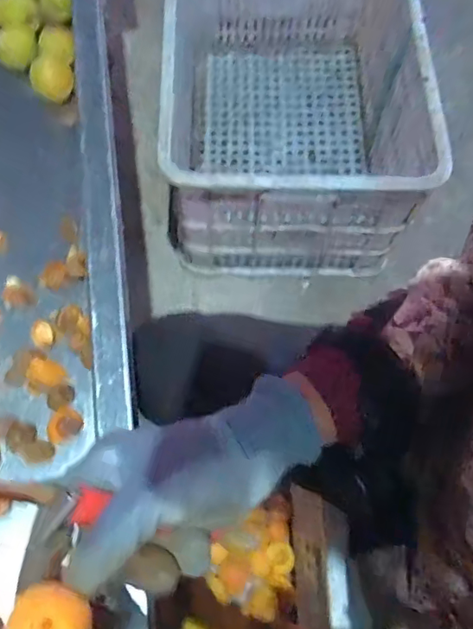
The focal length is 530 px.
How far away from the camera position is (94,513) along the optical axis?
25.2 centimetres

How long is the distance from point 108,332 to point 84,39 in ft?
0.952

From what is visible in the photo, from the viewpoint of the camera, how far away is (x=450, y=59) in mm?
1127

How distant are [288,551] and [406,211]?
0.467 metres

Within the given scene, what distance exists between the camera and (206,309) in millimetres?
890

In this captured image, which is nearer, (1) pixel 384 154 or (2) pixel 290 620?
(2) pixel 290 620

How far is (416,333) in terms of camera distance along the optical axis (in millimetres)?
299

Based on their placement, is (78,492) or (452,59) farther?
(452,59)

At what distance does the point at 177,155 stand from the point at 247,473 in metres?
0.748

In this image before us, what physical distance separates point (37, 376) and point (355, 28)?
0.812m

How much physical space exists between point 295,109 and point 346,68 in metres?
0.114

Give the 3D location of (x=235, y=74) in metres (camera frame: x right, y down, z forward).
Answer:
(-0.002, -0.438, 0.965)

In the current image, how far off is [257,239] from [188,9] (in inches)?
17.23

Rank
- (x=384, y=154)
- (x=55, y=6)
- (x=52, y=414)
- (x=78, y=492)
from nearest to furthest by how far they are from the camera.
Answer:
(x=78, y=492)
(x=52, y=414)
(x=55, y=6)
(x=384, y=154)

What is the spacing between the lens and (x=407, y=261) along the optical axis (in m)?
0.957

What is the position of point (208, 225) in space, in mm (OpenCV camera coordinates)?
(-39, -123, 738)

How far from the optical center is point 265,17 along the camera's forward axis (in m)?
0.925

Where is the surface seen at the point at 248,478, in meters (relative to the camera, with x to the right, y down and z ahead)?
(0.006, 0.080, 0.263)

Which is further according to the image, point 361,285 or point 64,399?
point 361,285

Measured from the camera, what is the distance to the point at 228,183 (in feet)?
2.070

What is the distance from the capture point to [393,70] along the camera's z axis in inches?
29.57

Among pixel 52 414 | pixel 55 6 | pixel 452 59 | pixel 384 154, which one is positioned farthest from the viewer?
pixel 452 59

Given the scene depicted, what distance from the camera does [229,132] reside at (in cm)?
96.9
